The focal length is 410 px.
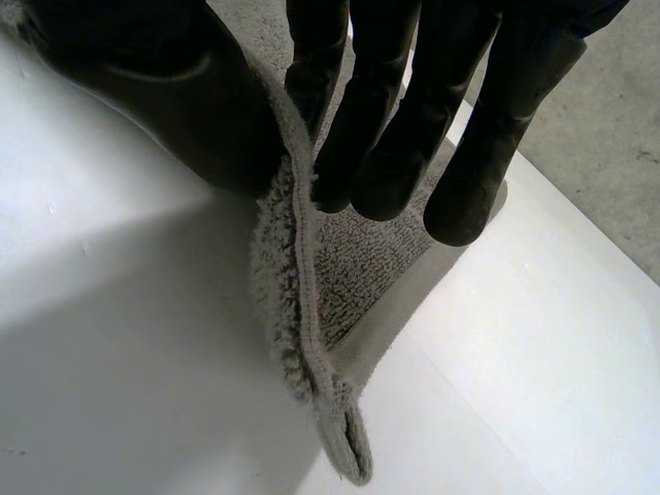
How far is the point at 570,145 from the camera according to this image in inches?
23.31

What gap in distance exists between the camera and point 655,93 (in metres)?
0.525

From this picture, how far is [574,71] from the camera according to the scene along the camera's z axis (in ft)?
1.846

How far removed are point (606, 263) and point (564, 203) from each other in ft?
0.379

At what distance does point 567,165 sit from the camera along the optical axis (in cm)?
60.2

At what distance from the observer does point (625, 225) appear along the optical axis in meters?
0.586

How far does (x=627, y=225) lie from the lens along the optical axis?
0.585 m

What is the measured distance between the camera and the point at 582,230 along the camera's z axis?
54.5 centimetres

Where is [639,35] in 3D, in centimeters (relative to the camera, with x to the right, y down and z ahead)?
(40.1, -26.7, 51.6)

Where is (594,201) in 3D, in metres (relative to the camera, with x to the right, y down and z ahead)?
(0.398, -0.063, 0.598)

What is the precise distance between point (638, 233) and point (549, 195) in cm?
15.0

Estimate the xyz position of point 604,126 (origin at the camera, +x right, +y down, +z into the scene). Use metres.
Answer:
(0.390, -0.165, 0.563)

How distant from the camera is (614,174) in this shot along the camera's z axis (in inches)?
22.64

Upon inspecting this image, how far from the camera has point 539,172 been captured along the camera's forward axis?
615mm
